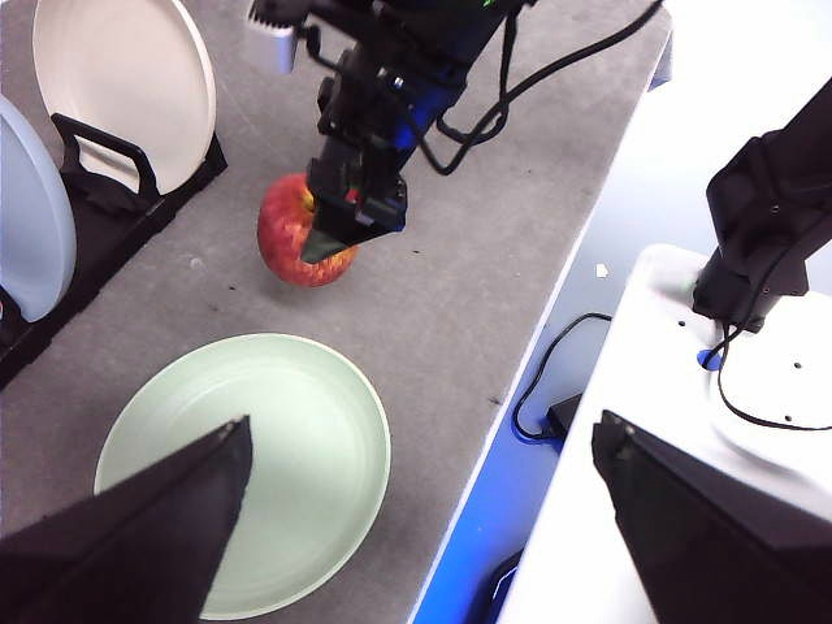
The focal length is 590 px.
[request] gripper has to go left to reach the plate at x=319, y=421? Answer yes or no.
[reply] yes
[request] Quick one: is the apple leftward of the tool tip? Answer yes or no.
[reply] yes
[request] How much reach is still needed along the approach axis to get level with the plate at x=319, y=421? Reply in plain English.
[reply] Along the tool axis, the plate at x=319, y=421 sits beyond the tool tip by 27 cm.
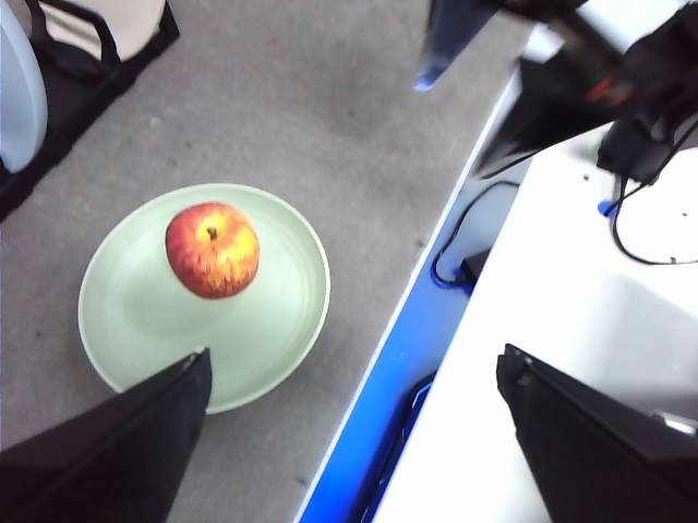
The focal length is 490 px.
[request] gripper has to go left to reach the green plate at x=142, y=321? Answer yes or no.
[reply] yes
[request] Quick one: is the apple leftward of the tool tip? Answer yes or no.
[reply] yes
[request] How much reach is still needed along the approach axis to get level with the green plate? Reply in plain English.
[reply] Along the tool axis, the green plate sits beyond the tool tip by 25 cm.
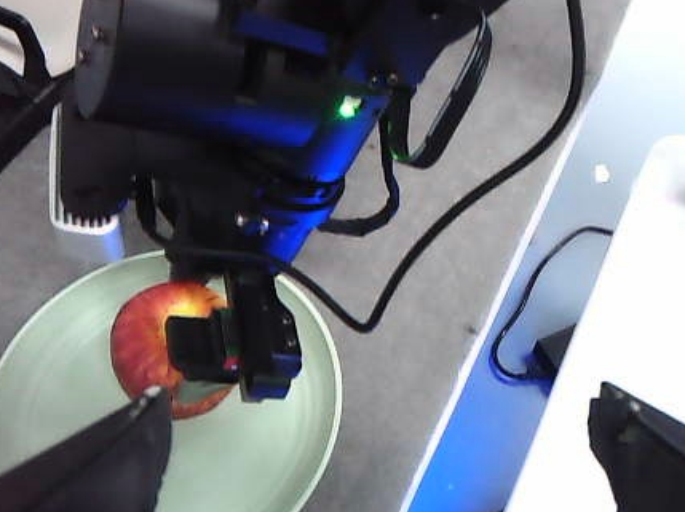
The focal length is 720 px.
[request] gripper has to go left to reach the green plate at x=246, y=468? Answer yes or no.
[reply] yes
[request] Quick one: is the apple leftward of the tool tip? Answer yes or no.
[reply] yes
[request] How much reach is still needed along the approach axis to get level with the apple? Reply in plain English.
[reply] Along the tool axis, the apple sits beyond the tool tip by 17 cm.
